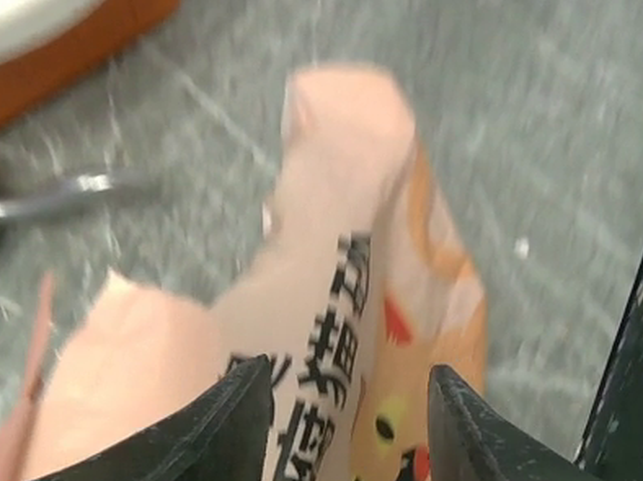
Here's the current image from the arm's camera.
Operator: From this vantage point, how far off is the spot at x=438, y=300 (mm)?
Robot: 264 millimeters
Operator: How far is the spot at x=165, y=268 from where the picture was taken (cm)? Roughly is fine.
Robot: 41 centimeters
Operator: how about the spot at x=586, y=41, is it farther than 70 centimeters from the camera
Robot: nope
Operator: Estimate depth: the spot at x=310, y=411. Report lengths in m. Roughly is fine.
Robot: 0.19 meters
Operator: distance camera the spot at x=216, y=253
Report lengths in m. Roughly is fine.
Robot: 0.41 meters
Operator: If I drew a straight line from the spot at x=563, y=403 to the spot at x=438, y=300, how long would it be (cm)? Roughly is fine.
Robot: 14 centimeters
